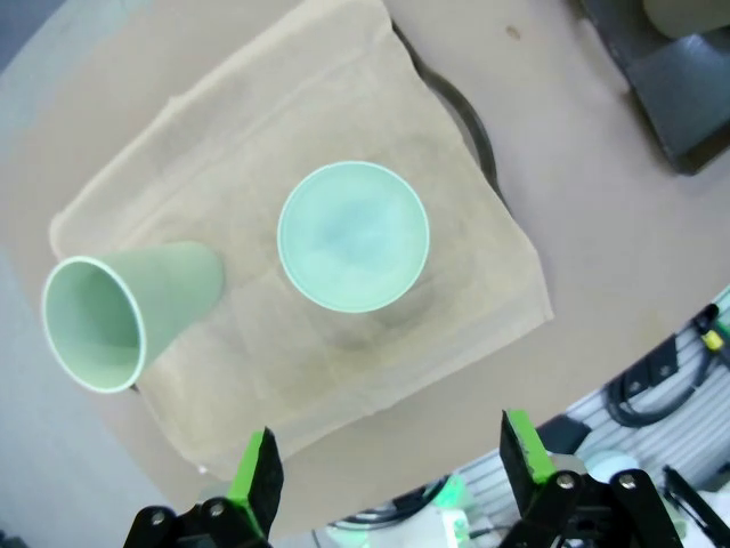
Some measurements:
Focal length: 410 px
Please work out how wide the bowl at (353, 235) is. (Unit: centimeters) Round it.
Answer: approx. 11 centimeters
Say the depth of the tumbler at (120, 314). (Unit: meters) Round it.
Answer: approx. 0.30 meters
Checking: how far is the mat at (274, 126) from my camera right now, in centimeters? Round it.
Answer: approx. 34 centimeters
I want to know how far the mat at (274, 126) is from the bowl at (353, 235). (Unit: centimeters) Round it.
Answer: approx. 12 centimeters
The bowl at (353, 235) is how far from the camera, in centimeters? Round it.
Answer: approx. 34 centimeters
